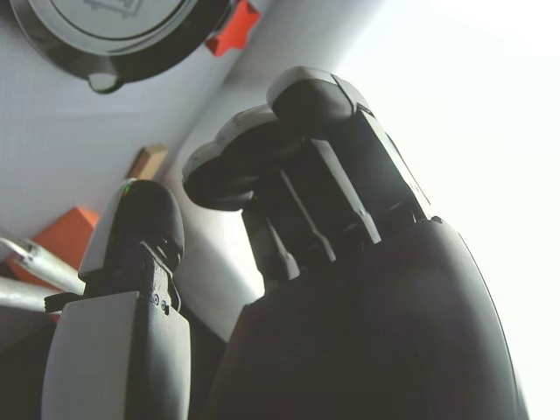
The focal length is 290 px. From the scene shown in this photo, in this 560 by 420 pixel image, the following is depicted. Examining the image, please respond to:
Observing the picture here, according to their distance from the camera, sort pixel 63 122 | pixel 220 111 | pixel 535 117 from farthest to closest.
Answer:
pixel 220 111 → pixel 535 117 → pixel 63 122

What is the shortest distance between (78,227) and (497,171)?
0.53 m

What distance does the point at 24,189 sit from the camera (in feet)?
0.88

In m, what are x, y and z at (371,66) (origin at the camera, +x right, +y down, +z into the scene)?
(0.085, -0.186, 0.342)

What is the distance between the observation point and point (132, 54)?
0.23 meters

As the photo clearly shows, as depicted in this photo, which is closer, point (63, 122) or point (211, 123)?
point (63, 122)

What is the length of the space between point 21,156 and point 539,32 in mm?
499

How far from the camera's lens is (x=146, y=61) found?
0.24 metres

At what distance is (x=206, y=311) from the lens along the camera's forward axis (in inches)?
22.88

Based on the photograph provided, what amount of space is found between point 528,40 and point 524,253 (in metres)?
0.25

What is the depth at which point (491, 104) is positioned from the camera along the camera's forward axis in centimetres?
32.5

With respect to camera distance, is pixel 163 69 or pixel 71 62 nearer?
pixel 71 62

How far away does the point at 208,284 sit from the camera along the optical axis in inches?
21.51

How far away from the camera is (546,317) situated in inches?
15.86

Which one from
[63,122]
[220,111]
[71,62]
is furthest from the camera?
[220,111]

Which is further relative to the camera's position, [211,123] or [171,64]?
[211,123]

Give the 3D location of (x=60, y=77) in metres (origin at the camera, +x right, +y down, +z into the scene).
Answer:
(-0.177, -0.108, 0.209)

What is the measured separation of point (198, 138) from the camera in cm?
43.2

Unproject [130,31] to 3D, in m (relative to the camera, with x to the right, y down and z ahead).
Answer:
(-0.128, -0.146, 0.216)

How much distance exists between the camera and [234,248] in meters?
0.50

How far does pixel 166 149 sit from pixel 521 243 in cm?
49.2

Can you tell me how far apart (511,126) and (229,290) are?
48.9 centimetres

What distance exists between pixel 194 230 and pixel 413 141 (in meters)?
0.38
